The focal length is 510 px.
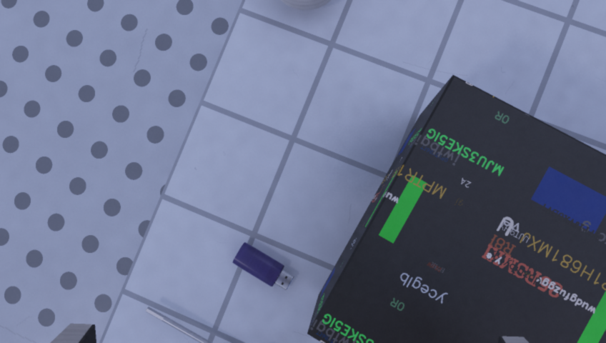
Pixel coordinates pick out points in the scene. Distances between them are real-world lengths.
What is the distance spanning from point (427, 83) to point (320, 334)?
14.6 centimetres

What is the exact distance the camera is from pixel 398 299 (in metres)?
0.18

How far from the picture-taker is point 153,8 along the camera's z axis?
0.28 m

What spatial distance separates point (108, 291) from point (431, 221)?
183 millimetres

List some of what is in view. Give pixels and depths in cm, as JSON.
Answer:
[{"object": "plug", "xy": [262, 266], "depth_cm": 25.6}, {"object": "box", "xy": [476, 235], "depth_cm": 17.7}]

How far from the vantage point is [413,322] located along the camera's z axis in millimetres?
176

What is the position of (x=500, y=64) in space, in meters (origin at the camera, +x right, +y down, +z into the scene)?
(0.102, -0.055, 0.261)

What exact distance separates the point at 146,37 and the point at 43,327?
16.7 centimetres

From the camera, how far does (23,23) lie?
0.29 metres

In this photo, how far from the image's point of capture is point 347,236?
26.1 centimetres

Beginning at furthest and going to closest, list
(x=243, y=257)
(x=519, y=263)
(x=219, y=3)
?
(x=219, y=3) > (x=243, y=257) > (x=519, y=263)

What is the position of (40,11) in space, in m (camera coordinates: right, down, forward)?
(-0.148, -0.091, 0.286)

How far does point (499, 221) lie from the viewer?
176mm

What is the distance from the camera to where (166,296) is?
26.7 cm

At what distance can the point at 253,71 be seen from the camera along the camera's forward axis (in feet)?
0.89

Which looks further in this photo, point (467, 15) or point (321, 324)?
point (467, 15)

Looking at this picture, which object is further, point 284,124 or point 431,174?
point 284,124

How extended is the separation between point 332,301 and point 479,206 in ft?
0.20
